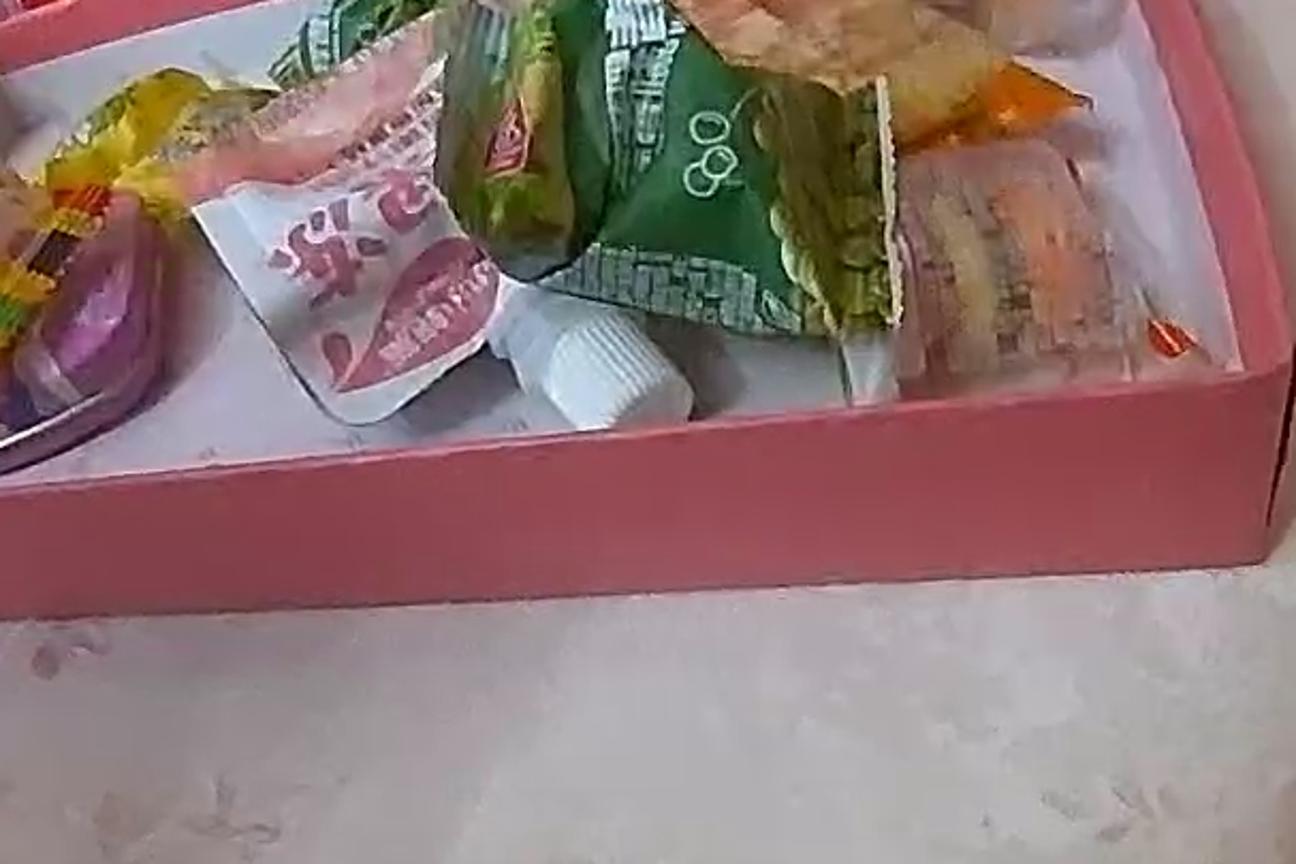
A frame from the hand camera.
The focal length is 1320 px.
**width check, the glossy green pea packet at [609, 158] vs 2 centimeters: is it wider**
yes

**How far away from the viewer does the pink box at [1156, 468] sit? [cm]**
about 13.6 centimeters

